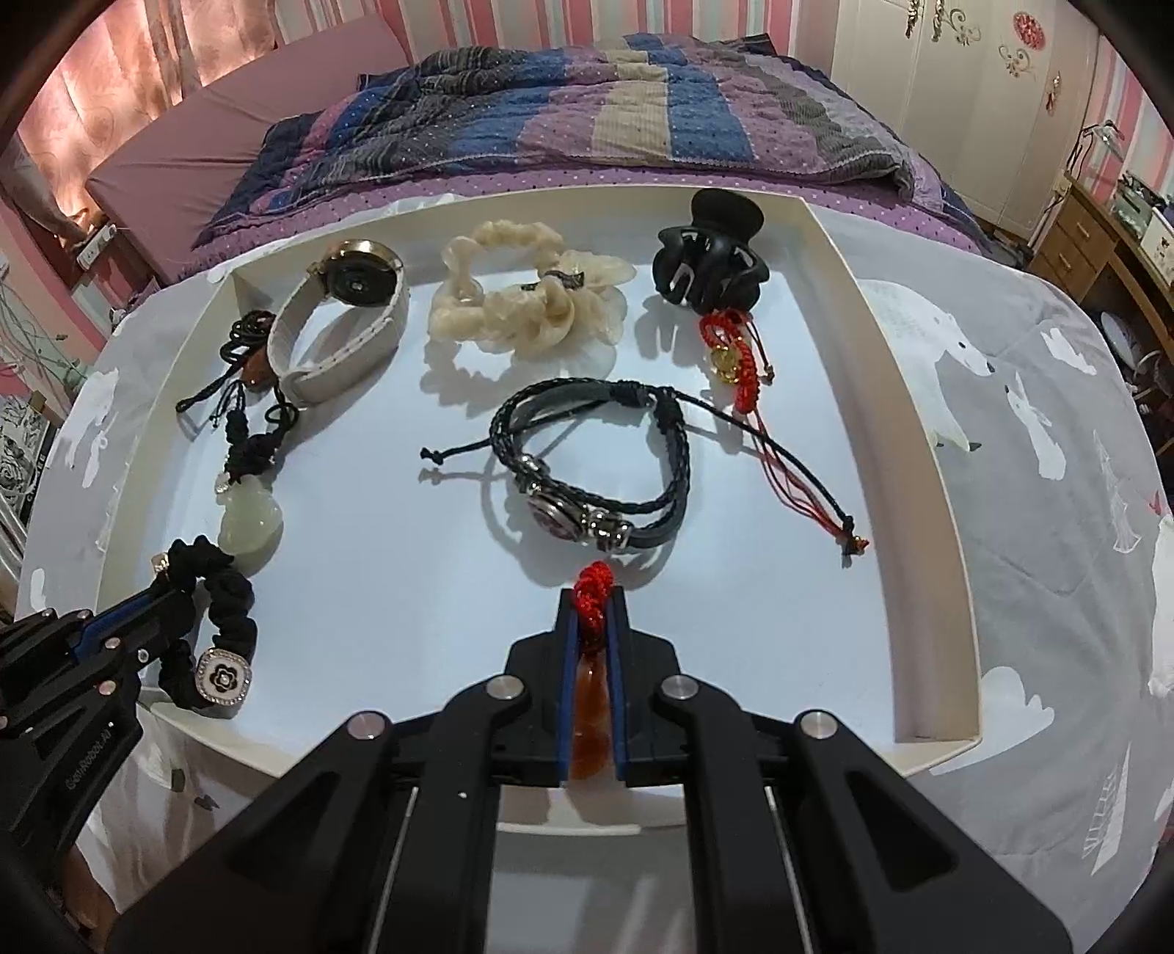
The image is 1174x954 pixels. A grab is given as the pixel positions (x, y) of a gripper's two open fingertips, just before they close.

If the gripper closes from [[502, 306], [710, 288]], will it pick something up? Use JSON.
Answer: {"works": false, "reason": "blocked"}

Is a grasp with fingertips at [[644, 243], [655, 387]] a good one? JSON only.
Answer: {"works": false, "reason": "slips"}

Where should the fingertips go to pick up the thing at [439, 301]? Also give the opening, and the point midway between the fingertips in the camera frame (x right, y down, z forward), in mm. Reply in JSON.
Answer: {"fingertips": [[416, 338], [631, 319]], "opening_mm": 89, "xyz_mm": [-28, -62, 173]}

